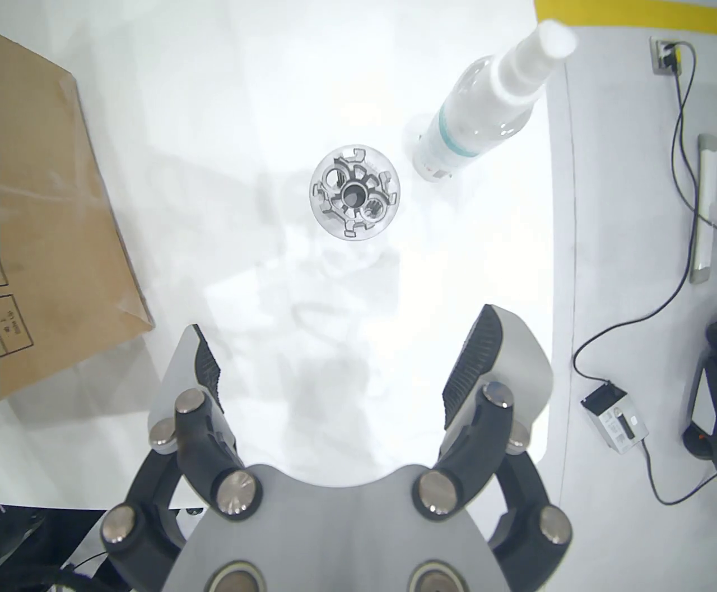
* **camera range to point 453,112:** 13.3 centimeters
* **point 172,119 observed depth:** 21.8 centimeters
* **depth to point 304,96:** 21.1 centimeters
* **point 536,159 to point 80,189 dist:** 37.5 centimeters
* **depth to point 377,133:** 21.5 centimeters
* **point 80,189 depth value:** 20.7 centimeters
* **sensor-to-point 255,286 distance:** 24.7 centimeters
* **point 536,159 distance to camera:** 21.5 centimeters
